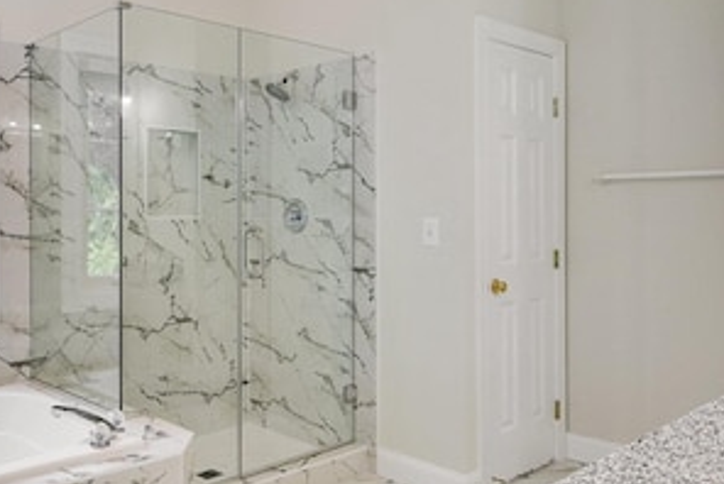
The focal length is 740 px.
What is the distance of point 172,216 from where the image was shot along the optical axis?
3.12 meters

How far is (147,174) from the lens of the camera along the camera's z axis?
9.84 feet

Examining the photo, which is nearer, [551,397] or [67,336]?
[67,336]

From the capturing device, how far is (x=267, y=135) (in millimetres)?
3486

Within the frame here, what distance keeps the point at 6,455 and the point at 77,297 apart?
660 millimetres

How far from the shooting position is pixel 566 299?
3703 mm

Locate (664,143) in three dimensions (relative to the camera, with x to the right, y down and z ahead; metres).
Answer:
(1.29, -0.44, 3.37)

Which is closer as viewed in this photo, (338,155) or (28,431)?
(28,431)

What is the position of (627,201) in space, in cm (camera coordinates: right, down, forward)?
(118, -19, 350)

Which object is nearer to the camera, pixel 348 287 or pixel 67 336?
pixel 67 336

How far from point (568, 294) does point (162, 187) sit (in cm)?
200

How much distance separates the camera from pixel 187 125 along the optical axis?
10.4 feet

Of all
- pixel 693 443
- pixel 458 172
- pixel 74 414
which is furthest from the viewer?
pixel 458 172

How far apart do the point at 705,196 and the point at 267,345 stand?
2.02m

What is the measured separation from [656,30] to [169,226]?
7.52ft

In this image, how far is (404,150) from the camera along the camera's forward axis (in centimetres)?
333

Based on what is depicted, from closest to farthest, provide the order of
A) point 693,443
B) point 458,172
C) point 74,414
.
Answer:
1. point 693,443
2. point 74,414
3. point 458,172

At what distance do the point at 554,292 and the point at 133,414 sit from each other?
6.68 feet

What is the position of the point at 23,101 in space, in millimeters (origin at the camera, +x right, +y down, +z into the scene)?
(-1460, -606, 3003)

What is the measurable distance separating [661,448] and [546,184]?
2.30 metres

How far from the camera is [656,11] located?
3360mm

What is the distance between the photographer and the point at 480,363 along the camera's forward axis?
3185mm

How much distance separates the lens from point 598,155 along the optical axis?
3.58m
